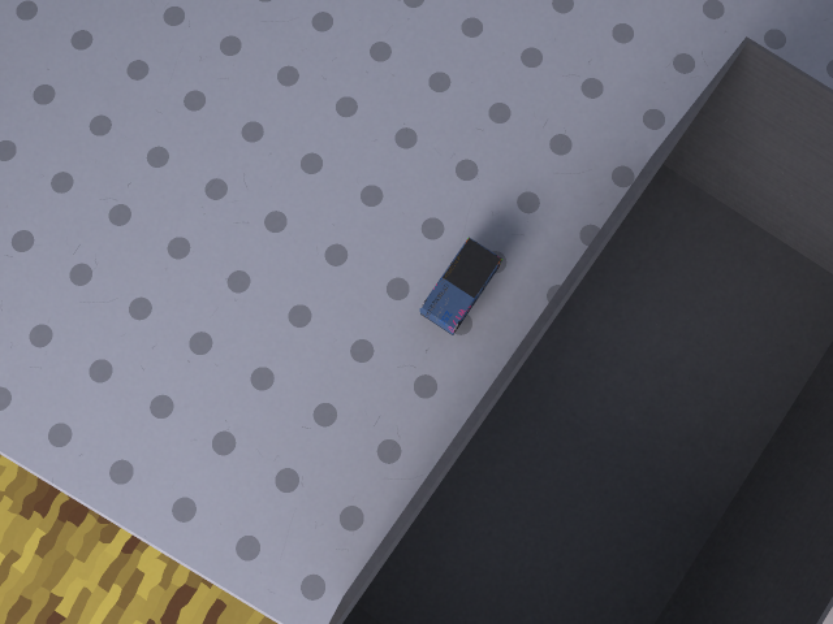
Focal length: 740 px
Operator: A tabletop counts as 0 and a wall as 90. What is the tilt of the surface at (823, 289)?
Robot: about 0°
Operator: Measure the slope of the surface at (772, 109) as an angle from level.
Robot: about 90°
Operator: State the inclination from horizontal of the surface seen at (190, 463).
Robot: about 0°
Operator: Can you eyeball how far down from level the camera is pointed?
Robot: about 80°
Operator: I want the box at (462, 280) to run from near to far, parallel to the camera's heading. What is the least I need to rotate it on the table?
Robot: about 38°
